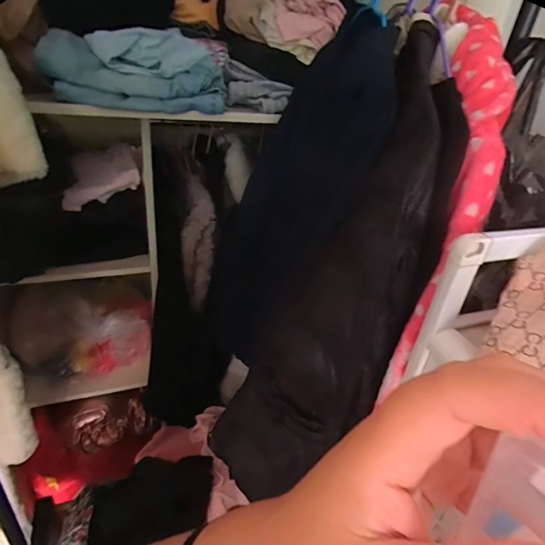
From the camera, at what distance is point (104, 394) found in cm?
109.5

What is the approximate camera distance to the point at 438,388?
11.7 cm

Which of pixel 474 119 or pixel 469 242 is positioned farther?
pixel 474 119

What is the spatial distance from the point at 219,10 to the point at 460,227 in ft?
2.325

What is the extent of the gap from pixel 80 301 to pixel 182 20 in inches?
27.77

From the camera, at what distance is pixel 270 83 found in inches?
28.46

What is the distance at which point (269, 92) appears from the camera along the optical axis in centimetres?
73.4

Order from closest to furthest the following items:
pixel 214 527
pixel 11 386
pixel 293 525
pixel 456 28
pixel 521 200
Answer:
pixel 293 525 → pixel 214 527 → pixel 456 28 → pixel 521 200 → pixel 11 386

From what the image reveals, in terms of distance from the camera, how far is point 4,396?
522 mm

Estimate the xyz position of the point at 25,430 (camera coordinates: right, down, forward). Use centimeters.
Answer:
(-37.1, 23.7, 57.6)

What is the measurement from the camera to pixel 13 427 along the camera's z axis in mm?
548

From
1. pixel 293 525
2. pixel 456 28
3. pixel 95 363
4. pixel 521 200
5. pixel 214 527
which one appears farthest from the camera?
pixel 95 363

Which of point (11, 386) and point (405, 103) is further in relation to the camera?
point (11, 386)

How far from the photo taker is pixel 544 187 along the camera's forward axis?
0.463 m

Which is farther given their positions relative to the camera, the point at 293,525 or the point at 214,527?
the point at 214,527

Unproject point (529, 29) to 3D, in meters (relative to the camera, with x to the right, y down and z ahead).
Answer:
(0.329, -0.312, 0.492)

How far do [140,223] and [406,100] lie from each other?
862 millimetres

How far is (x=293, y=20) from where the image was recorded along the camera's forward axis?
71.2 centimetres

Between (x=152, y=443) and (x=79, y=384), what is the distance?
303 millimetres

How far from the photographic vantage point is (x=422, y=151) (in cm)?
34.9

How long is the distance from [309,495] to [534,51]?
1.882 feet

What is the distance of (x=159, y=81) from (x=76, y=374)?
30.71 inches

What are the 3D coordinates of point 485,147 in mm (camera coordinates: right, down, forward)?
(197, -116, 356)
